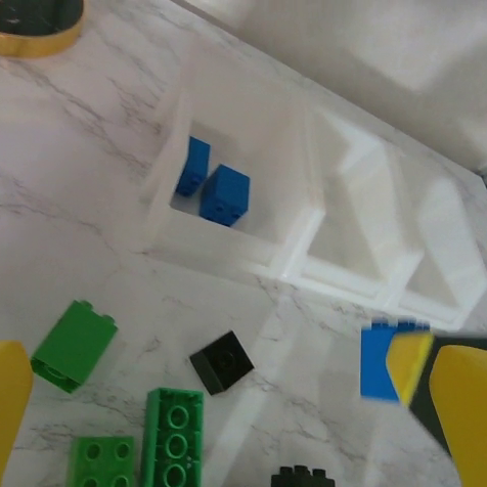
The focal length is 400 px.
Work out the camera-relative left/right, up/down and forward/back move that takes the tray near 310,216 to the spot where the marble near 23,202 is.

left: 0.208m, up: 0.008m, back: 0.037m

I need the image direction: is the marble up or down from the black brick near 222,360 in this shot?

up

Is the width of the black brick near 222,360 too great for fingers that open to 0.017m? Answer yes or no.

yes

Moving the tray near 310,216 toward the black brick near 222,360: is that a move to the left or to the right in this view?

left

